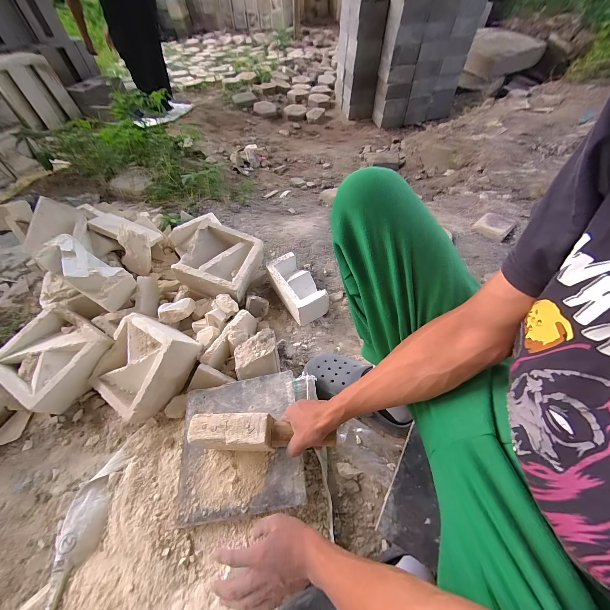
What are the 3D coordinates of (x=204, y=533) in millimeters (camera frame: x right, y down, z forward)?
(-178, 407, 462)

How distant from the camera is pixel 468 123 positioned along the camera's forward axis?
1462 millimetres

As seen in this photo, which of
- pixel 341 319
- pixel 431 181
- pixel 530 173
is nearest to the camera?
pixel 341 319

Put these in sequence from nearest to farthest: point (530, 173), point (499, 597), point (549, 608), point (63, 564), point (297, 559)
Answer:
point (549, 608)
point (499, 597)
point (297, 559)
point (63, 564)
point (530, 173)

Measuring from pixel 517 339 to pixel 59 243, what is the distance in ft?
3.054

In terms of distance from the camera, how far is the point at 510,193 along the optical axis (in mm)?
1097

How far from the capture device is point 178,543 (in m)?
0.449

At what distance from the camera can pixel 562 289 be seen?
0.213 meters

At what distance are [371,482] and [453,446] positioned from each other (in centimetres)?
30.1

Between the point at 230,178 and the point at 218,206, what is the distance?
25.19 inches

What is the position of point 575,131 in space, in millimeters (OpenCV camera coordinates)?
(1294, -832, 1243)

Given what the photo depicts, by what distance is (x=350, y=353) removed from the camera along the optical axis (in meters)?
0.712

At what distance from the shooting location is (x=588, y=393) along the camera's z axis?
20.2cm

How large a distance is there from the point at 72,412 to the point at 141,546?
375 mm

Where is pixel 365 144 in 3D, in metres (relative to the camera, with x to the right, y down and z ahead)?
(0.471, -1.243, 2.012)

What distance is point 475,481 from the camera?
10.85 inches

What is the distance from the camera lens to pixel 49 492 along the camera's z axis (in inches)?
21.13

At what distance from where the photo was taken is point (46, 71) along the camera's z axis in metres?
1.621

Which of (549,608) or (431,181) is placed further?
(431,181)

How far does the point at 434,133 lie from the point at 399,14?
1.004 meters

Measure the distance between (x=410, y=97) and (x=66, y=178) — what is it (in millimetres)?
2421

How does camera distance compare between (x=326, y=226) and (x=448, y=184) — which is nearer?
(x=326, y=226)

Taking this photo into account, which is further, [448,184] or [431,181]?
[431,181]
